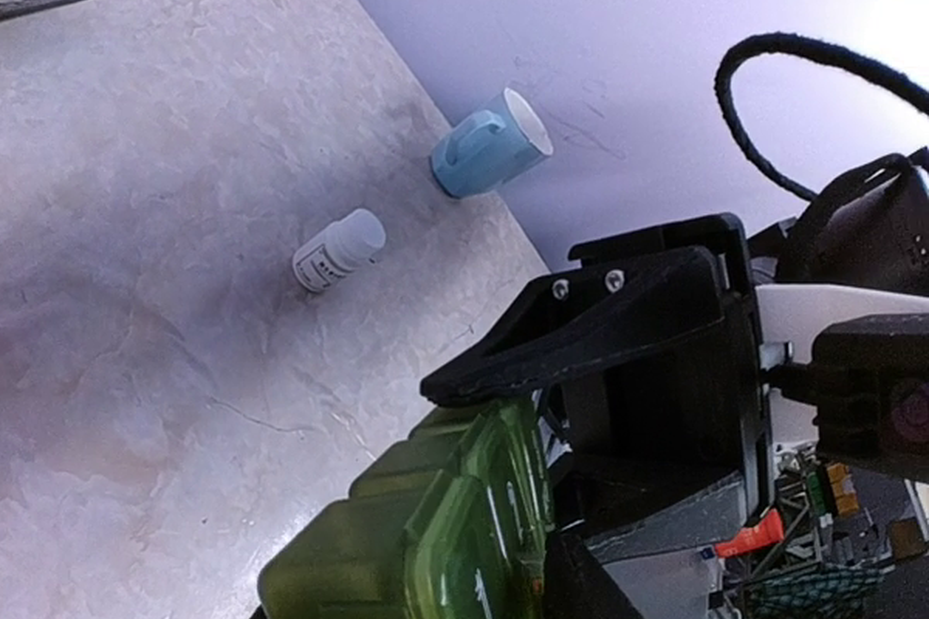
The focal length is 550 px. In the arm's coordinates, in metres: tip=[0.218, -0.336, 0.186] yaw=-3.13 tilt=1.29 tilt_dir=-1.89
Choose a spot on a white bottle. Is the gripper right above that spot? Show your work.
White bottle: pixel (349, 243)
Spot straight below the gripper: (442, 561)
Offset right in the picture ≈ 0.060 m (as if seen from straight overhead; perspective puts the point's pixel left of the landing spot)
Offset up in the picture ≈ 0.211 m
Picture right, in the arm's axes = (cos(yaw), sin(yaw)) = (cos(-3.13), sin(-3.13)) = (-1.000, -0.012)
Picture up, in the arm's axes = (-sin(yaw), cos(yaw)) = (0.012, -1.000)
Move = offset right * picture right + offset up * picture up = 0.060 * (-1.000, -0.012) + 0.211 * (0.012, -1.000) = (-0.057, -0.212) m
Target = tip + move = (0.218, -0.336) + (-0.057, -0.212) = (0.161, -0.548) m
Length of the move = sqrt((-0.057)^2 + (-0.212)^2) = 0.220 m
Lined up (within 0.02 m)? 0.220 >= 0.02, so no
